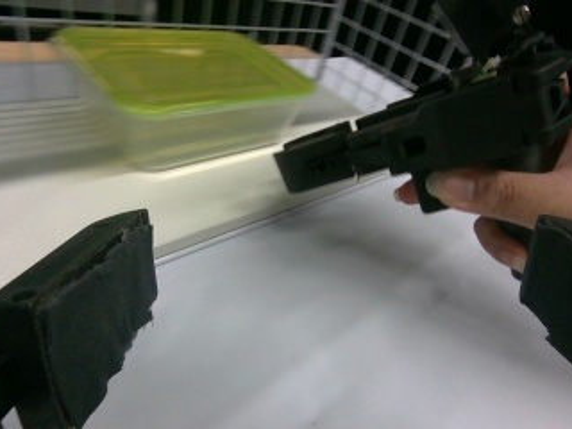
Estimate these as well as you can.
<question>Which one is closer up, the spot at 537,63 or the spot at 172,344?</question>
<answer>The spot at 537,63</answer>
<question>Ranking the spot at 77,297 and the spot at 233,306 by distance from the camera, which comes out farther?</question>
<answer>The spot at 233,306</answer>
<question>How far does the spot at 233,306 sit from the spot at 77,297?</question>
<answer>14.1 centimetres</answer>
